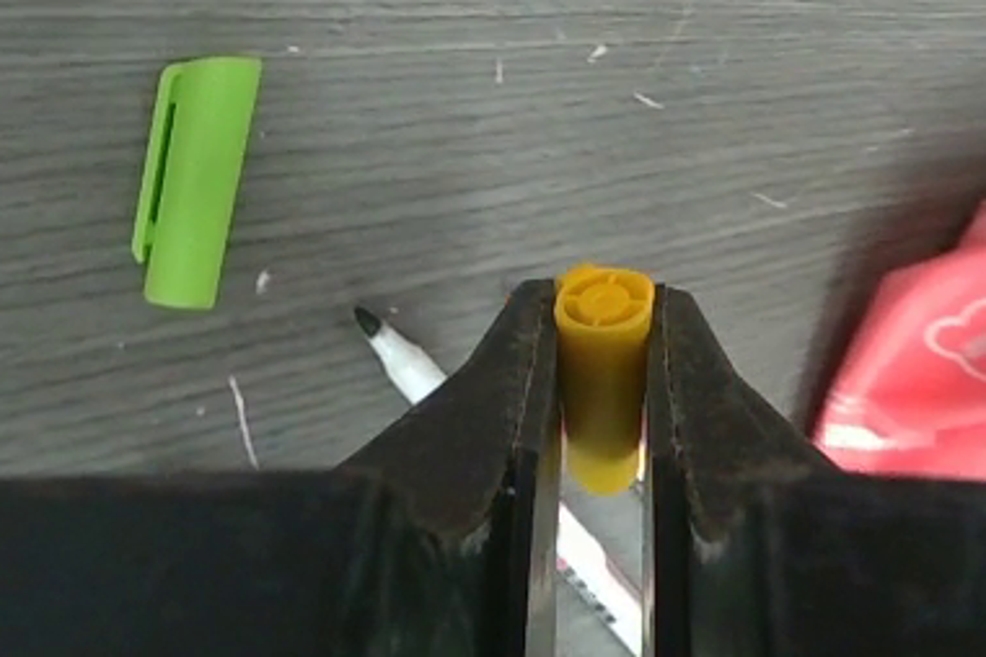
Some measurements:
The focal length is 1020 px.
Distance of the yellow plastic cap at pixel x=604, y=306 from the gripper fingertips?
25 mm in a straight line.

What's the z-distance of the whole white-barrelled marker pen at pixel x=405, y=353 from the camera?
It's about 191 mm away.

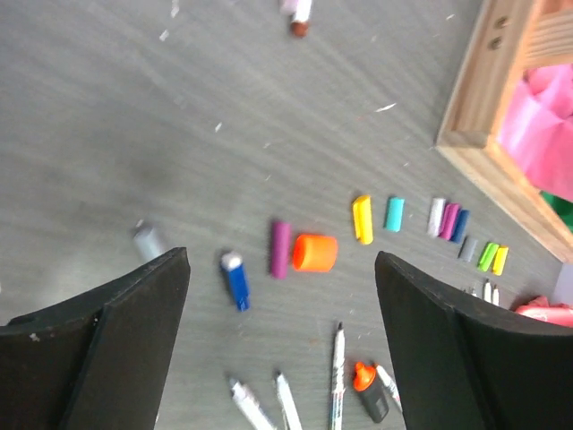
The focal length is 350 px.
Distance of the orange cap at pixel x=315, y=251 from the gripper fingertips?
115 mm in a straight line.

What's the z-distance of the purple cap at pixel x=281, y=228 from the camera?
It's about 245 mm away.

